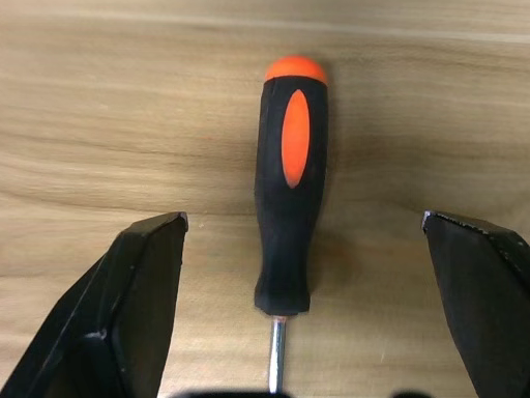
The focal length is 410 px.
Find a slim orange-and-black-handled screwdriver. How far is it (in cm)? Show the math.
Position in the image: (289, 189)
Opposite edges: (258, 222), (314, 226)
Size in the image = √((314 - 258)² + (226 - 222)²) = 56 px
Real size ≈ 1.9 cm
Distance = focal length × real size / size in the image = 410 × 1.9 / 56 = 13.9 cm
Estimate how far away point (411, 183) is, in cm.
15.7
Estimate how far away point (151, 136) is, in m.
0.159
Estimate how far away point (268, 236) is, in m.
0.137
